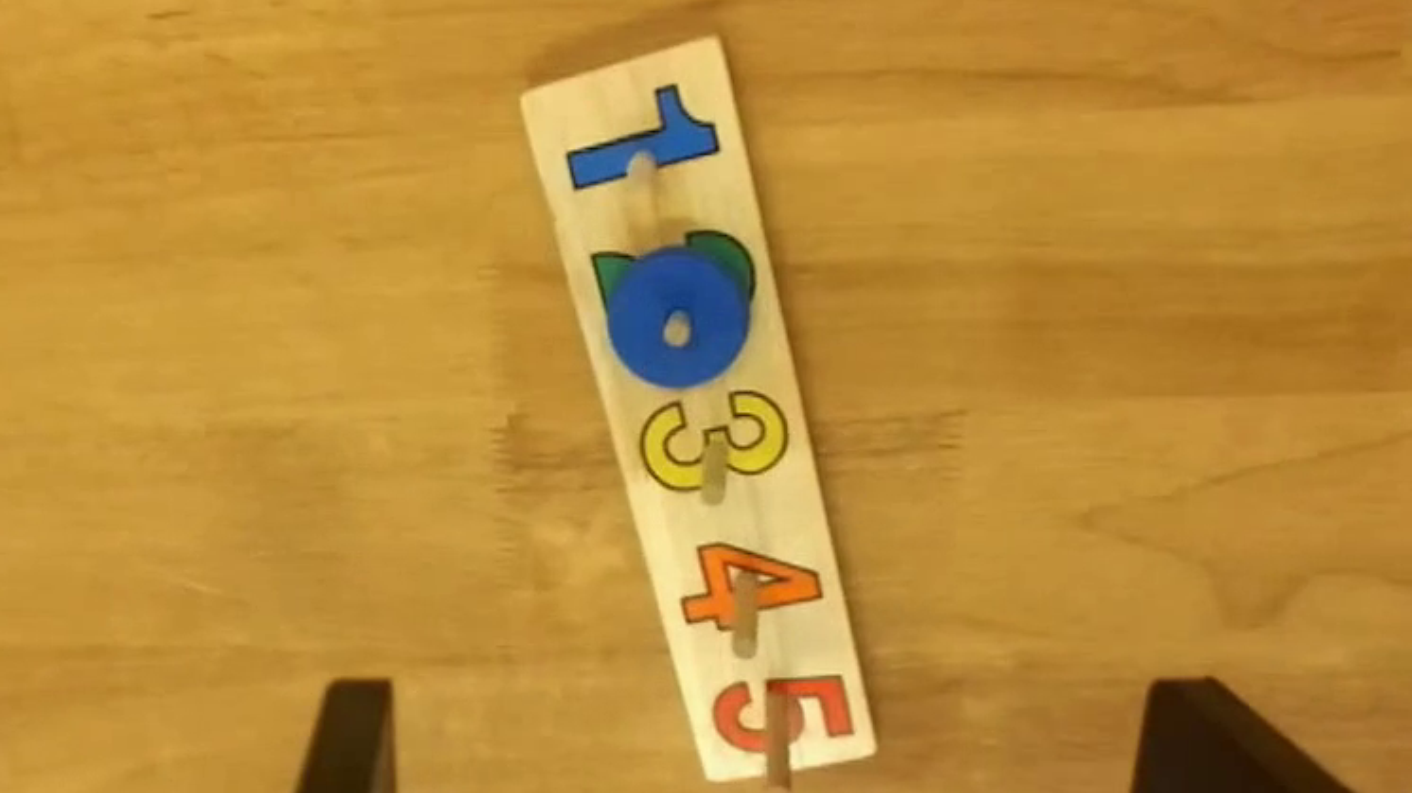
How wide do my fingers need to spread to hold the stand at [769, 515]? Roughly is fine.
approximately 5 centimeters
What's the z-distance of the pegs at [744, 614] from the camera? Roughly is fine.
approximately 42 centimeters
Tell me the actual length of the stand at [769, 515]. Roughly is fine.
approximately 20 centimeters
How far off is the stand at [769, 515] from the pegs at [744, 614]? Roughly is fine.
approximately 3 centimeters
